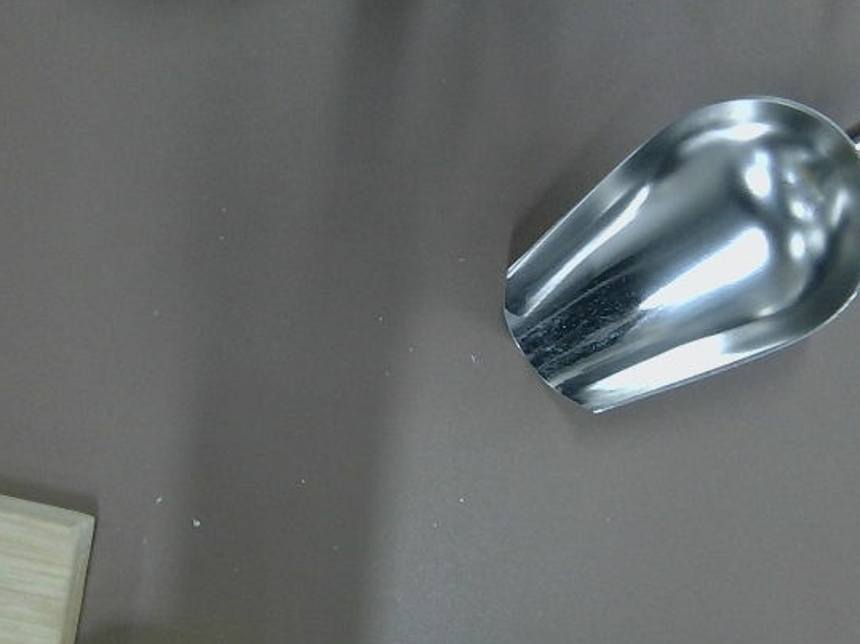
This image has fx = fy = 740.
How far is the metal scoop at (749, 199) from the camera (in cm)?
28.5
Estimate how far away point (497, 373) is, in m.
0.320
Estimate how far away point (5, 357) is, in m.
0.325
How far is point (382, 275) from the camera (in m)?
0.319
